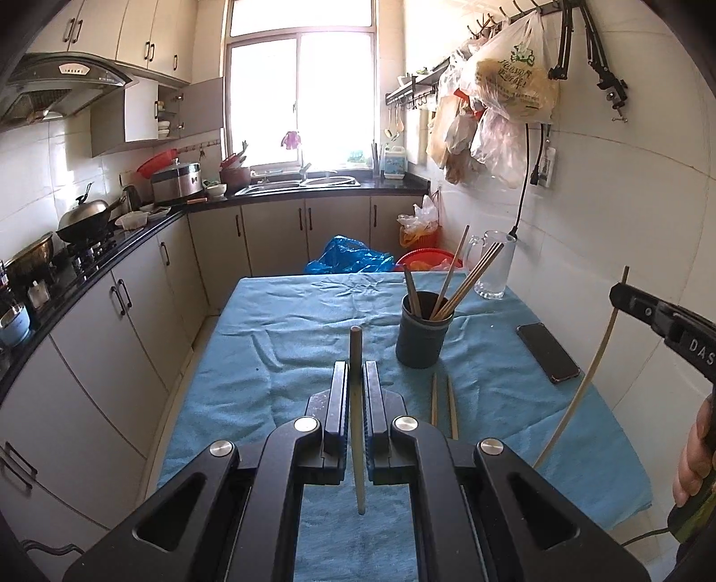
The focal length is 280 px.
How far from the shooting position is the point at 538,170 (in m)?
0.592

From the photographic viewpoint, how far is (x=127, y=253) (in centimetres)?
81.9

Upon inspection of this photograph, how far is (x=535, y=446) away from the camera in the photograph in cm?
28.1

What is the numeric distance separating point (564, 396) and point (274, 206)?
1507 millimetres

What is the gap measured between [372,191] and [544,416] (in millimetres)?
1378

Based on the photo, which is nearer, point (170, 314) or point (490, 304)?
point (490, 304)

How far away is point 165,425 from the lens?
97.3 cm

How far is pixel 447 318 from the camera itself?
378 mm

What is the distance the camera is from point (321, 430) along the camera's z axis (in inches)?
3.02

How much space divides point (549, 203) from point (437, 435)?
0.790 meters

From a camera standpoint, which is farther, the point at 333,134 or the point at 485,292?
the point at 333,134

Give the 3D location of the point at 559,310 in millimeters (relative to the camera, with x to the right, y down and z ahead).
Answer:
(553, 33, 597)

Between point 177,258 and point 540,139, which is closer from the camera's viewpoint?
point 540,139

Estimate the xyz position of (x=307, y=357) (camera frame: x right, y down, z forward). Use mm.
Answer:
(-80, 99, 445)

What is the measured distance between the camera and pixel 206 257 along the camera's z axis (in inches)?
59.76

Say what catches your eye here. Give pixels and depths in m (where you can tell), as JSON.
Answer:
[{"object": "blue plastic bag", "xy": [349, 258], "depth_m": 1.019}, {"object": "red basin", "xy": [425, 260], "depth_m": 1.104}, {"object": "black phone", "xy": [548, 352], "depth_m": 0.432}, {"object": "clear glass mug", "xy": [496, 267]}, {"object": "blue cloth", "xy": [251, 358], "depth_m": 0.436}, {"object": "table", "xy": [278, 314], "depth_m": 0.552}]

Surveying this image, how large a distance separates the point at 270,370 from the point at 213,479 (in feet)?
1.274

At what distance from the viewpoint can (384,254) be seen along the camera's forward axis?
0.968 meters
